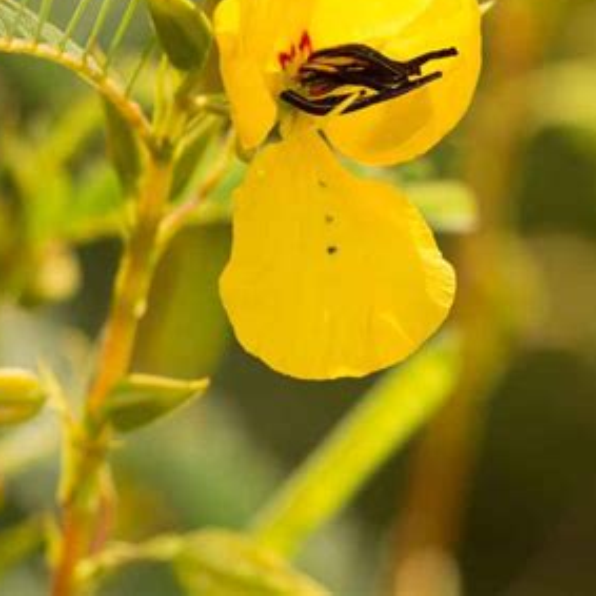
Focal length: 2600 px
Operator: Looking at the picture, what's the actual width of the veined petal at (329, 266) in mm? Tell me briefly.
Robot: Somewhere near 16 millimeters.
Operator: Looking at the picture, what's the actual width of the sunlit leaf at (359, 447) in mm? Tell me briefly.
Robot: Somewhere near 6 millimeters.
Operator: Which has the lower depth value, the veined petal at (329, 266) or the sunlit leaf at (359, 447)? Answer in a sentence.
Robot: The nearer one is the veined petal.
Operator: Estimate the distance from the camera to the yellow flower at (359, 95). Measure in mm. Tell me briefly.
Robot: 199 millimeters from the camera.
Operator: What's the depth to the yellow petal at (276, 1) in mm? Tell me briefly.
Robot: Close to 192 millimeters.
